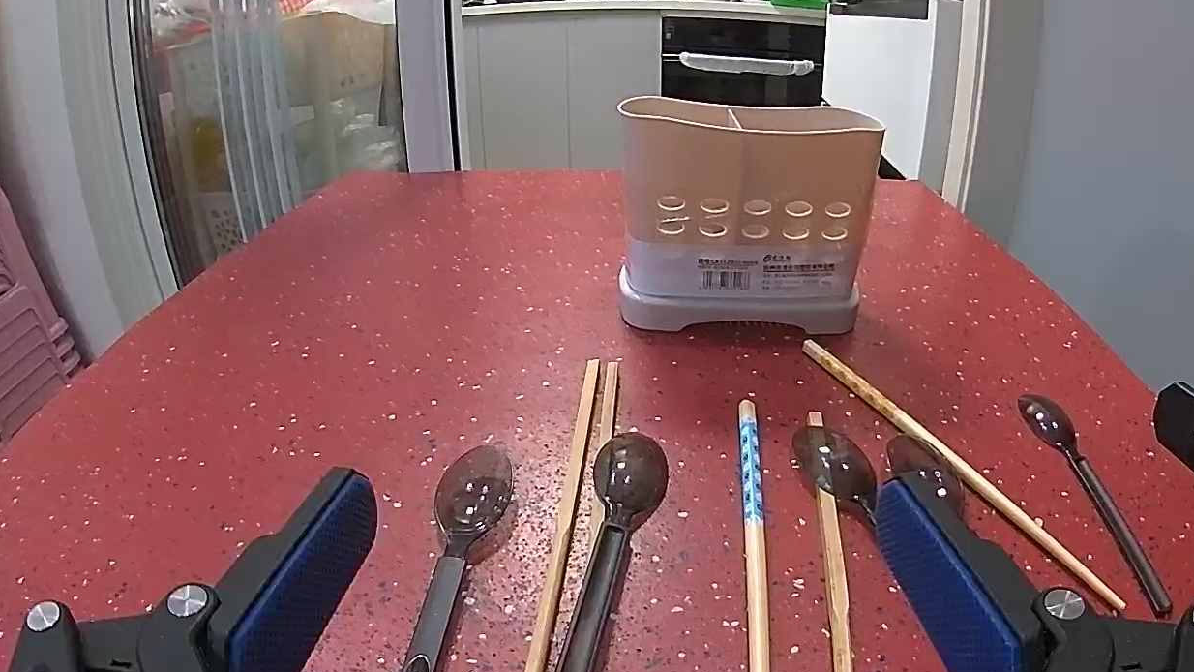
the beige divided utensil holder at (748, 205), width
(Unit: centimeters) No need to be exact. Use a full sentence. The true width of the beige divided utensil holder at (748, 205) is 14 cm.
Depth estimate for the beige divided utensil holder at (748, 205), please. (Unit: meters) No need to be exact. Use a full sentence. The beige divided utensil holder at (748, 205) lies at roughly 0.33 m from the camera.
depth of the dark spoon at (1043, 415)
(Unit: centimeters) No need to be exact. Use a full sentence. Measured from the camera, the dark spoon at (1043, 415) is 27 cm away.
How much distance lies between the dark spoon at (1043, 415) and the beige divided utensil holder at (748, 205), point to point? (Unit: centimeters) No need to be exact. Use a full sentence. Measured in 3D, the distance from the dark spoon at (1043, 415) to the beige divided utensil holder at (748, 205) is 21 cm.
